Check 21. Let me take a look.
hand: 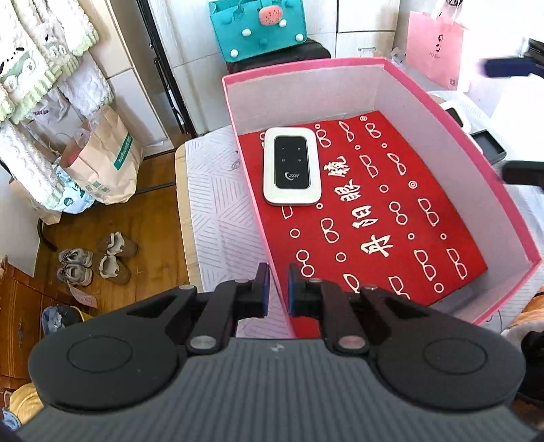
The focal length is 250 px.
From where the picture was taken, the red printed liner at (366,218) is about 9.4 inches away.
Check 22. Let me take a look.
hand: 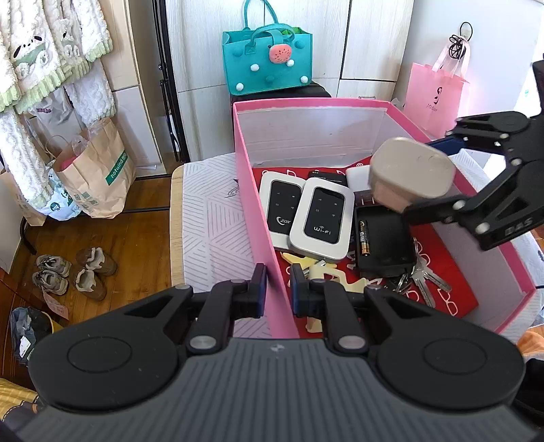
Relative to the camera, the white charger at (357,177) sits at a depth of 11.7 inches.
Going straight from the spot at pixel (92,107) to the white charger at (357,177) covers 40.9 inches.
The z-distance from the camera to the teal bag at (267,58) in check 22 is 27.5 inches.
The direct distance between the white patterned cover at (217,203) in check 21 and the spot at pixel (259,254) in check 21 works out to 3.0 inches.
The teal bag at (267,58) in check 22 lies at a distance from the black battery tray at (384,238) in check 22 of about 27.5 inches.
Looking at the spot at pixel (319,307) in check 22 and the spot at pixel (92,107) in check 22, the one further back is the spot at pixel (92,107) in check 22.
